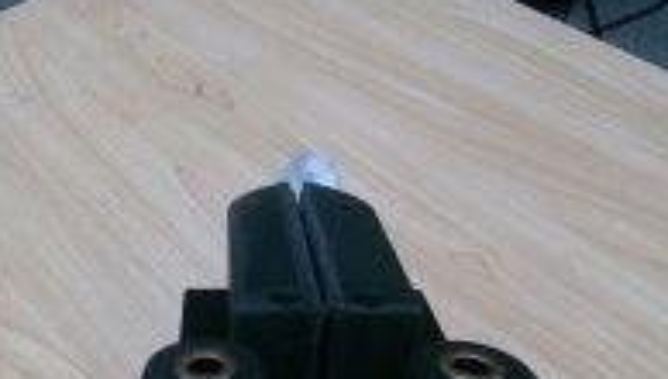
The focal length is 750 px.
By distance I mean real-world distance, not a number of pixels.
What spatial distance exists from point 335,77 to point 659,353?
205 mm

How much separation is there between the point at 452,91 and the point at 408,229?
0.345ft

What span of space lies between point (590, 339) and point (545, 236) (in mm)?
54

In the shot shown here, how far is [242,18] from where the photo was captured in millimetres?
448

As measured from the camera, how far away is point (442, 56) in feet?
1.424

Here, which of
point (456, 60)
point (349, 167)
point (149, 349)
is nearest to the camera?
point (149, 349)

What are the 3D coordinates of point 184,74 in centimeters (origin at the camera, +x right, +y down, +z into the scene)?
(-8.3, -6.3, 40.5)

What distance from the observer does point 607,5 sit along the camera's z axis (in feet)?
5.522

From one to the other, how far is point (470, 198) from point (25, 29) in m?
0.270

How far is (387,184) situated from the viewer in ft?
1.175

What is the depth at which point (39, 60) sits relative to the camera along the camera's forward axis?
15.84 inches

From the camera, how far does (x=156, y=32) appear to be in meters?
0.430

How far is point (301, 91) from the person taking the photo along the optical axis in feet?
1.320

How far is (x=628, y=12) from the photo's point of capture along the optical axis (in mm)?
1673

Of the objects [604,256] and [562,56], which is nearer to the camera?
[604,256]

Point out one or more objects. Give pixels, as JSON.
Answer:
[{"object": "thin pale scrap", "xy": [308, 170]}]

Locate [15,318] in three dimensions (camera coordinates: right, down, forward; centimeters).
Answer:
(-12.7, 5.1, 28.1)

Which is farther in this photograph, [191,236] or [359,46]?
[359,46]
